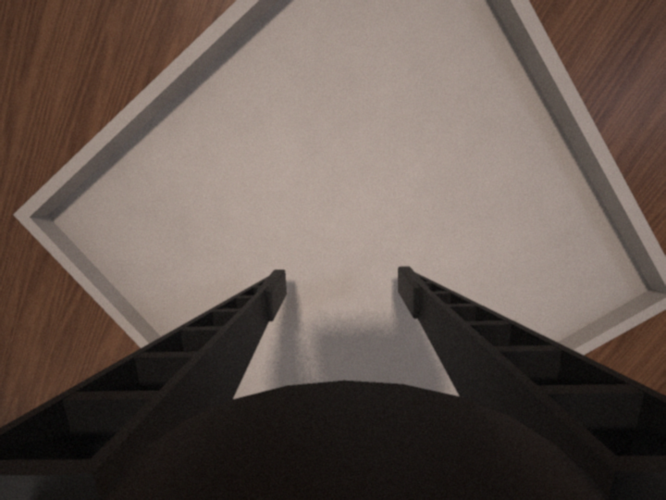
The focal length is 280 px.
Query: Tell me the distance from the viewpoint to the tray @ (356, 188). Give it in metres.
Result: About 0.170 metres
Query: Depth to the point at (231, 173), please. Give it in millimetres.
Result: About 170 millimetres
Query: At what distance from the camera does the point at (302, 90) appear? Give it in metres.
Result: About 0.159 metres
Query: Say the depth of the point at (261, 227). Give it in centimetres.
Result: About 17.7 centimetres
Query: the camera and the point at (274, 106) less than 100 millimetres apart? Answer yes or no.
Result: No
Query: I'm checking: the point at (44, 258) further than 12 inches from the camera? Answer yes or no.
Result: No
